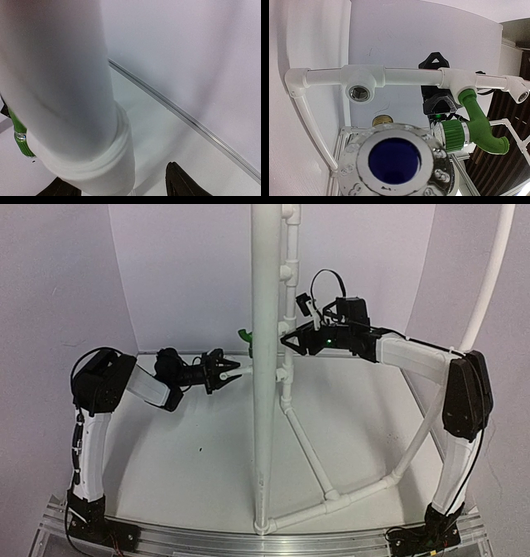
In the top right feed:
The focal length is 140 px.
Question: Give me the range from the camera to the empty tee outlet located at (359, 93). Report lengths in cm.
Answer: 17.6 centimeters

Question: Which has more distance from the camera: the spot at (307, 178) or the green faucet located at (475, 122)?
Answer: the spot at (307, 178)

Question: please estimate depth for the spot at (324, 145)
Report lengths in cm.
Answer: 31.2 centimeters

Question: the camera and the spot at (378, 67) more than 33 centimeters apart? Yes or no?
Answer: no

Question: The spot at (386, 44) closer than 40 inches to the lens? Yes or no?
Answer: yes

